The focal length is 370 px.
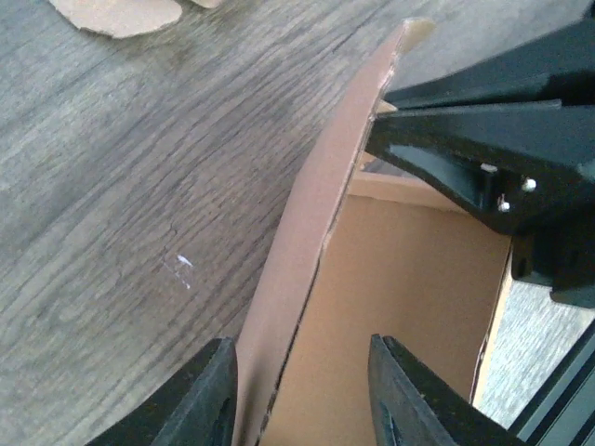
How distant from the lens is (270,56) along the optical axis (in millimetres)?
268

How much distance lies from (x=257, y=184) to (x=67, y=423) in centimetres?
19.7

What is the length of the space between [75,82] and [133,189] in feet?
0.273

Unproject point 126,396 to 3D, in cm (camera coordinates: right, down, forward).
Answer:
(-11.4, 11.1, 23.6)

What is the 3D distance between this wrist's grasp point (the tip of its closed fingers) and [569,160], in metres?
0.089

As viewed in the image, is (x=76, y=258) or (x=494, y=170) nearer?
(x=494, y=170)

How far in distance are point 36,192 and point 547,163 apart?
0.278m

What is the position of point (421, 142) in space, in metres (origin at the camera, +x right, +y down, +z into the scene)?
(0.042, -0.029, 0.126)

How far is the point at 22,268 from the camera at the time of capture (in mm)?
232

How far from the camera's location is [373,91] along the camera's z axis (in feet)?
0.322

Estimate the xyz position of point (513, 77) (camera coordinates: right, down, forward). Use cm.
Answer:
(6.7, -4.7, 11.3)

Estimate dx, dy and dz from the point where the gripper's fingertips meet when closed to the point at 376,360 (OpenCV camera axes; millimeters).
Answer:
(17, -3, -10)

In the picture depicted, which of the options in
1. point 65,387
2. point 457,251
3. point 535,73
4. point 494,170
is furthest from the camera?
point 65,387

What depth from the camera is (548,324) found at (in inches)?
11.26

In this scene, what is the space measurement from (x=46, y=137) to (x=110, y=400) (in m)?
0.178

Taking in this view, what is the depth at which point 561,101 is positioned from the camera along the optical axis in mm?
117

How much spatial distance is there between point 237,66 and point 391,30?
125 mm

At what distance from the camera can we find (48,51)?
0.802ft

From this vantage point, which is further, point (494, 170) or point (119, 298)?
point (119, 298)

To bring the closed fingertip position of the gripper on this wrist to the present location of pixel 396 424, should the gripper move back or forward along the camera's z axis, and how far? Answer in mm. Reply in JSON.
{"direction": "back", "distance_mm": 26}

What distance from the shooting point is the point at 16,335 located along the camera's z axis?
22.9 cm

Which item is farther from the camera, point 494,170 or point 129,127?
point 129,127

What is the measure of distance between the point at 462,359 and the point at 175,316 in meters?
0.178

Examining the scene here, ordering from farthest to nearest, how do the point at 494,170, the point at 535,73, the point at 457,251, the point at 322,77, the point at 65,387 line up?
the point at 322,77
the point at 65,387
the point at 457,251
the point at 494,170
the point at 535,73

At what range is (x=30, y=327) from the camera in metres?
0.230

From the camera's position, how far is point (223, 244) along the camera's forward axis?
0.828ft

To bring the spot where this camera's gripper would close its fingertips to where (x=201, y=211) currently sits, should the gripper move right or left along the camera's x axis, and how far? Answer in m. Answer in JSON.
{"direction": "left", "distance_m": 0.070}
